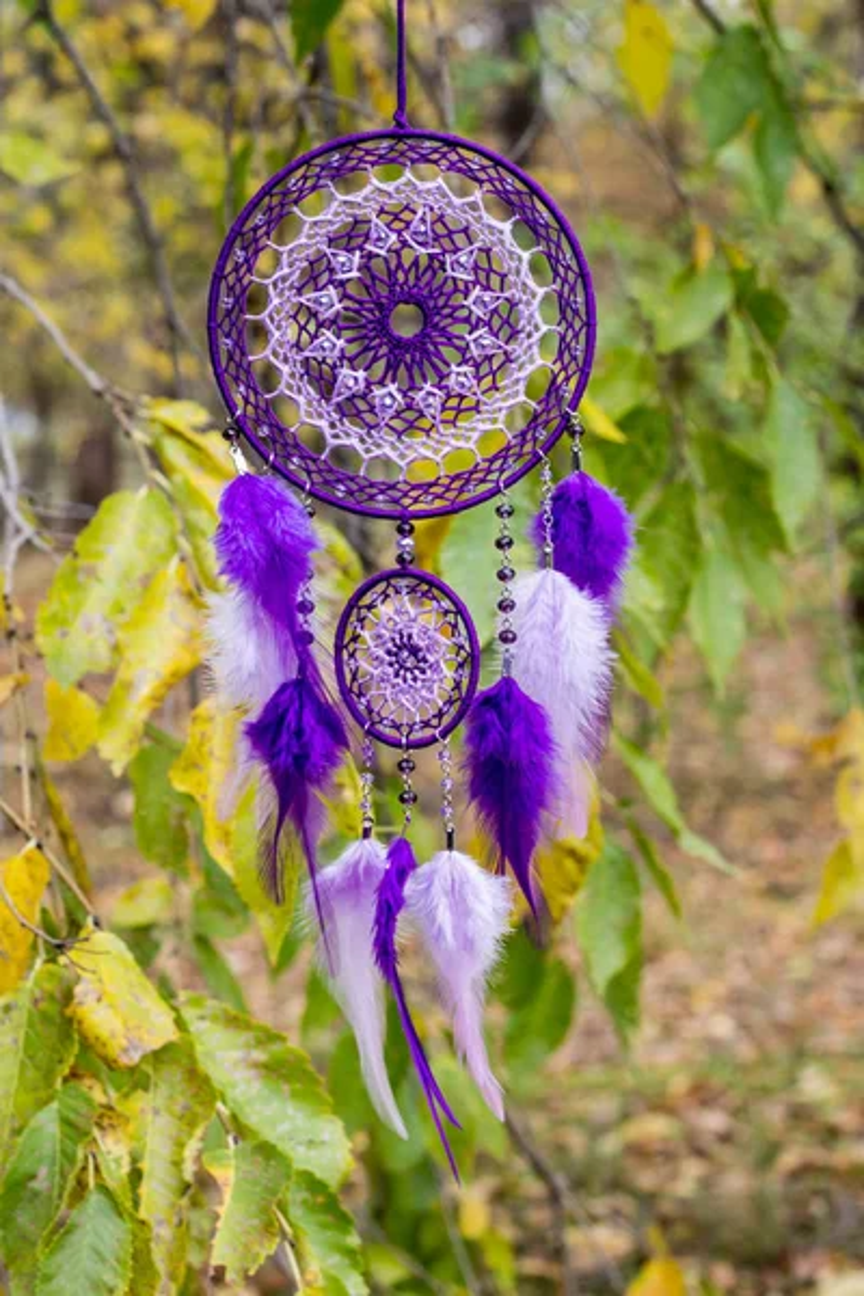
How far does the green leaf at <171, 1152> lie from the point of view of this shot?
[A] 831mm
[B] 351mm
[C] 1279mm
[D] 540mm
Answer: A
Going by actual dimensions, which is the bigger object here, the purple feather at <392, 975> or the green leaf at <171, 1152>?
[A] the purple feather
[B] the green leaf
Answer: A
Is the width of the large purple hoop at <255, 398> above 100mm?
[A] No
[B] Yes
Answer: B
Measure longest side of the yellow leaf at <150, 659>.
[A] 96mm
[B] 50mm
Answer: A
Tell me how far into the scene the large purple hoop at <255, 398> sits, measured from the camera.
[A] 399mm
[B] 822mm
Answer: B
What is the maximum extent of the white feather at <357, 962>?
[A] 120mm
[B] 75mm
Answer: A
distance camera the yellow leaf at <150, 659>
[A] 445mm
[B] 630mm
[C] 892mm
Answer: C
